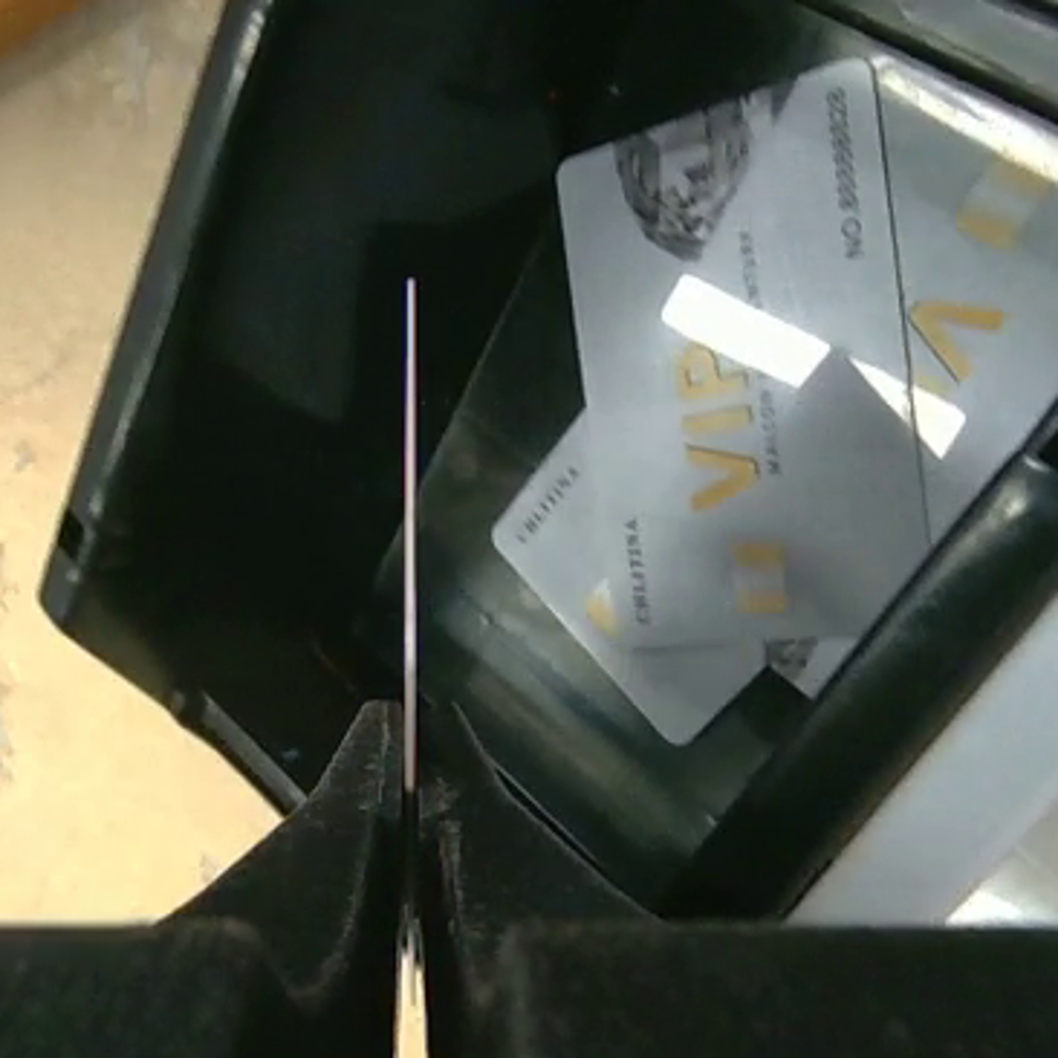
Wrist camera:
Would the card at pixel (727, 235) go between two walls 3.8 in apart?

yes

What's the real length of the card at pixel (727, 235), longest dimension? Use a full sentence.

End to end, the card at pixel (727, 235) spans about 3.4 in.

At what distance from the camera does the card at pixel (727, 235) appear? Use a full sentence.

Measured from the camera, the card at pixel (727, 235) is 7.1 in away.

